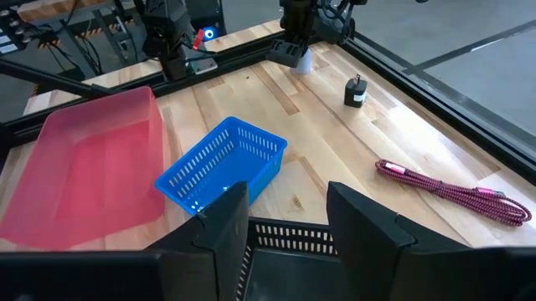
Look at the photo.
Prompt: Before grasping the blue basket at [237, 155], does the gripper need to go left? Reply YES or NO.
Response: YES.

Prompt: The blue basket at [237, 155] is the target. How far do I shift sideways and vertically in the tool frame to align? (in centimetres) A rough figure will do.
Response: 6 centimetres to the left, 11 centimetres down.

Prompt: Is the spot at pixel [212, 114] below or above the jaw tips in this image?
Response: Above.

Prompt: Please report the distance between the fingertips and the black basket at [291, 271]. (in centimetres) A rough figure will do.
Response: 23 centimetres.

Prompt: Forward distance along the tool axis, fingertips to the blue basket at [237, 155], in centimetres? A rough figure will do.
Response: 31 centimetres.

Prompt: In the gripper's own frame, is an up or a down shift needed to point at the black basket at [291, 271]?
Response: Down.

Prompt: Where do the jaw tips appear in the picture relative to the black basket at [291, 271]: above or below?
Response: Above.

